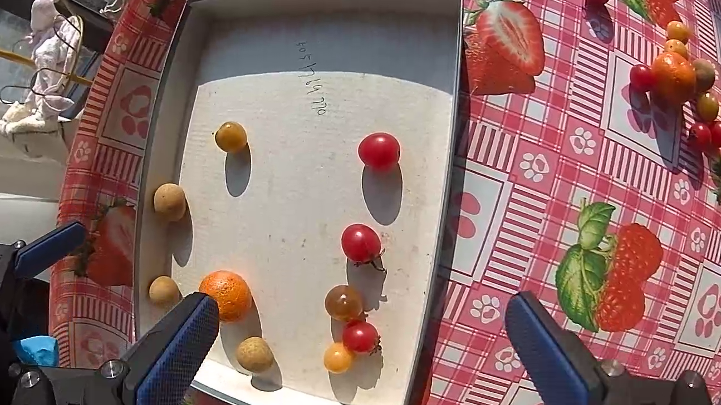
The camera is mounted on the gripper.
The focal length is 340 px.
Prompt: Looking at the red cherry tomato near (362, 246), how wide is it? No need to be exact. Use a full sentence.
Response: The estimated width of the red cherry tomato near (362, 246) is 2cm.

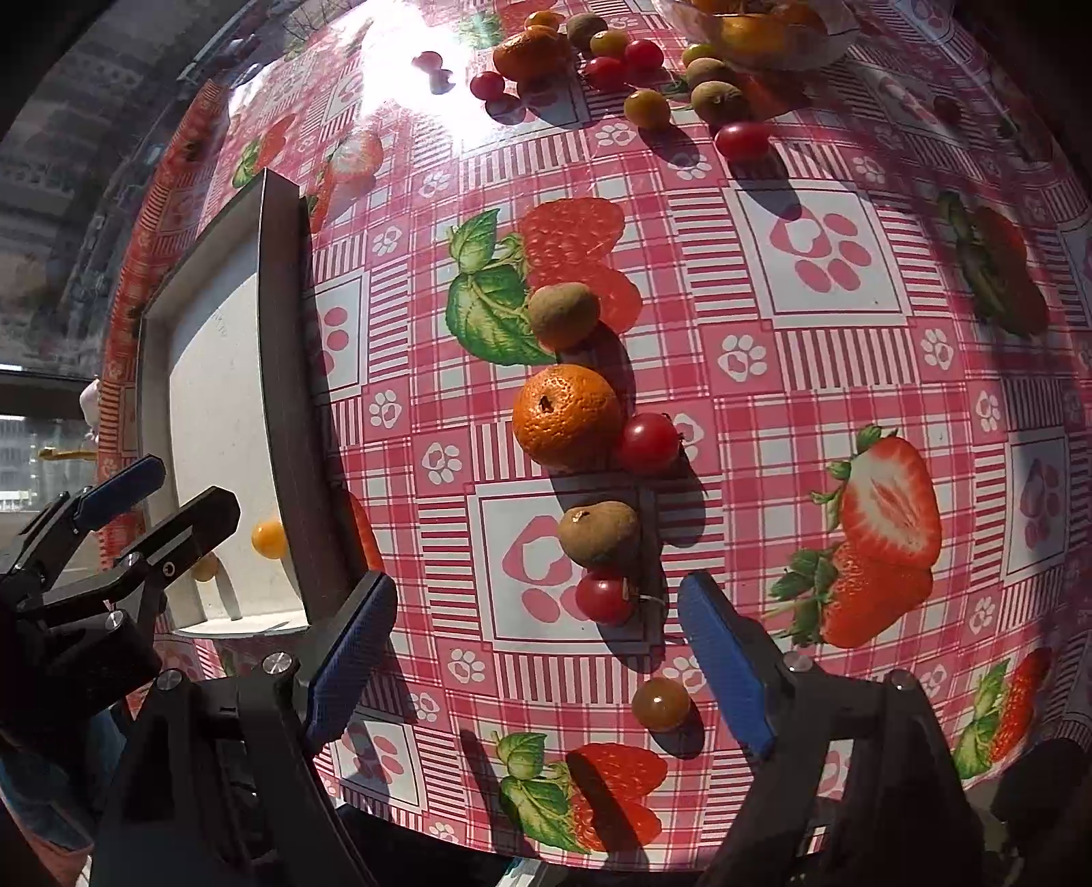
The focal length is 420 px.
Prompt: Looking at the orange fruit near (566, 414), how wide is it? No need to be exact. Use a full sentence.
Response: The estimated width of the orange fruit near (566, 414) is 4cm.

